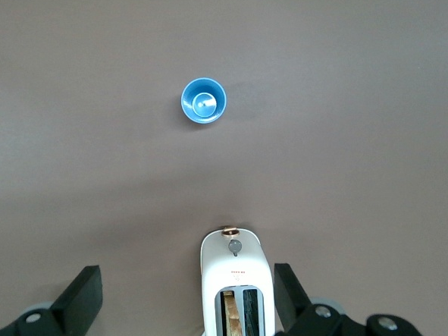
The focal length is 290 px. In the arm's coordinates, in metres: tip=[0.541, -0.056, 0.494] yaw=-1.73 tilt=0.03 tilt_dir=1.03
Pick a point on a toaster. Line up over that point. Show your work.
Toaster: pixel (233, 284)
Going straight down, the gripper lands at: (207, 166)
Gap right in the picture ≈ 0.047 m
Gap up in the picture ≈ -0.190 m
Picture right, in the arm's axes = (cos(yaw), sin(yaw)) = (cos(-1.73), sin(-1.73)) = (-0.159, -0.987)
Picture up, in the arm's axes = (-sin(yaw), cos(yaw)) = (0.987, -0.159)
Move = gap right × picture right + gap up × picture up = 0.047 × (-0.159, -0.987) + (-0.190) × (0.987, -0.159) = (-0.195, -0.016) m
Target = tip + move = (0.541, -0.056) + (-0.195, -0.016) = (0.346, -0.072) m
Distance to move = √((-0.195)² + (-0.016)²) = 0.196 m
Lined up already (within 0.02 m)? 0.196 ≥ 0.02, so no
